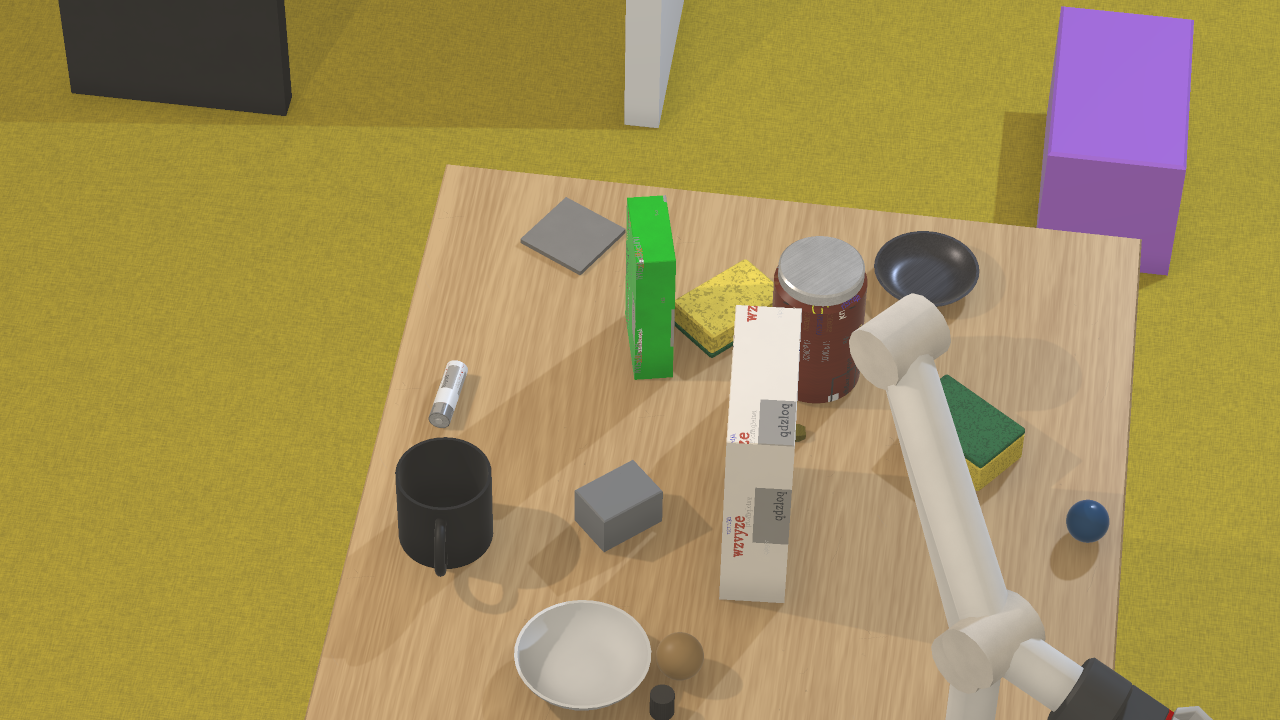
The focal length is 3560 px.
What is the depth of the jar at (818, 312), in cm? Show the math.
True size ~ 16.3 cm
Edge pixels: (811, 402), (824, 236)
Apparent size = sqrt((824 - 811)**2 + (402 - 236)**2) = 167 px
Depth = focal length * true size / apparent size = 3560 * 16.3 / 167 = 347.5 cm
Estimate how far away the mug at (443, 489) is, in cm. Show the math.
True size ~ 12.2 cm
Edge pixels: (442, 437), (446, 569)
Apparent size = sqrt((446 - 442)**2 + (569 - 437)**2) = 132 px
Depth = focal length * true size / apparent size = 3560 * 12.2 / 132 = 329.0 cm
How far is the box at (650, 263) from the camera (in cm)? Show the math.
True size ~ 18.1 cm
Edge pixels: (649, 378), (651, 196)
Apparent size = sqrt((651 - 649)**2 + (378 - 196)**2) = 182 px
Depth = focal length * true size / apparent size = 3560 * 18.1 / 182 = 354.0 cm
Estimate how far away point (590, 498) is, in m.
3.249
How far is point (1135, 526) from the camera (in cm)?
447.7
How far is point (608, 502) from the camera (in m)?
3.246
